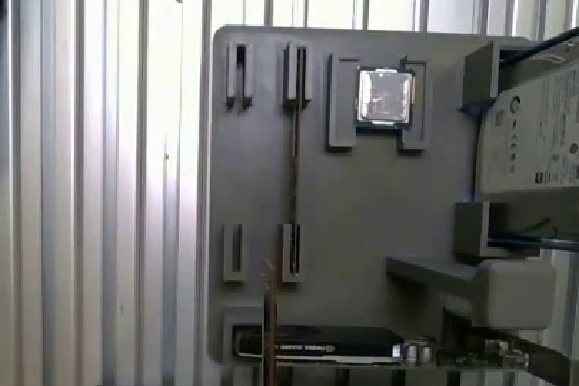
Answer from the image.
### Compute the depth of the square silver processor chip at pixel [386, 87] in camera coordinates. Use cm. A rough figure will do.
35 cm

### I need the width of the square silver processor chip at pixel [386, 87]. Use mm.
33 mm

